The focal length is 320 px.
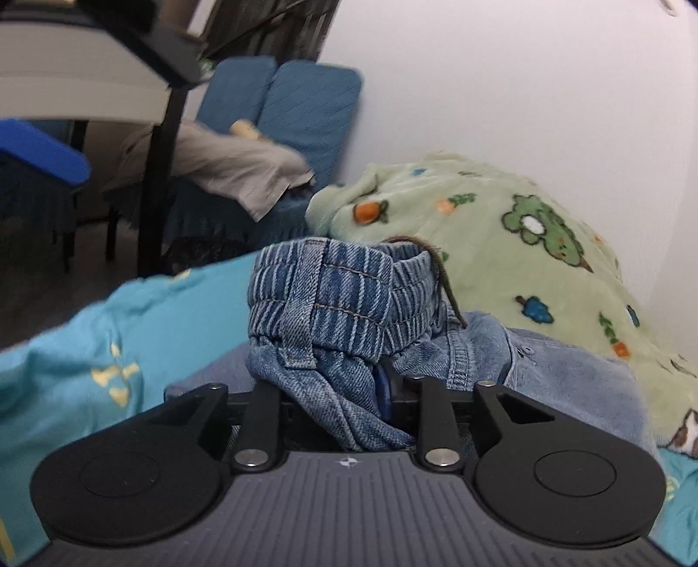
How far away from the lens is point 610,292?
1.369 ft

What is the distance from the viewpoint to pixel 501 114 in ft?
2.803

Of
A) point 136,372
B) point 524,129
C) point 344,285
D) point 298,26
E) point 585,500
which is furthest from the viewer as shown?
point 298,26

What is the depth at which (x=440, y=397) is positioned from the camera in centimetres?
8.4

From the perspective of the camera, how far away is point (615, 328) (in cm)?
36.6

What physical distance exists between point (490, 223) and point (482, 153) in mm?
581

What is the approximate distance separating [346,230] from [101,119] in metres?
0.462

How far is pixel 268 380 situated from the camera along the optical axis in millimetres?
95

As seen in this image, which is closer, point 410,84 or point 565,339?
point 565,339

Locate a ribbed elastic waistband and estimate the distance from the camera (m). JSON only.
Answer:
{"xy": [332, 297], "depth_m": 0.108}

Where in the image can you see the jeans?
[567, 371]

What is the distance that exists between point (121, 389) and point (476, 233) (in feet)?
1.537

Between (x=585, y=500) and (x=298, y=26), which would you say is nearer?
(x=585, y=500)

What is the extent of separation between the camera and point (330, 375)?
10.0cm

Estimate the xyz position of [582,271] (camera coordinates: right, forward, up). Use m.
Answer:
(0.373, 0.426, 0.021)

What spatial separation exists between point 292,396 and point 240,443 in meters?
0.030

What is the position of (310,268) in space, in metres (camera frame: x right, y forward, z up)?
(-0.014, 0.110, 0.006)

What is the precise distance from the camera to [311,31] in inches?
41.81

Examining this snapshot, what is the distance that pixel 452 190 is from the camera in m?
0.531
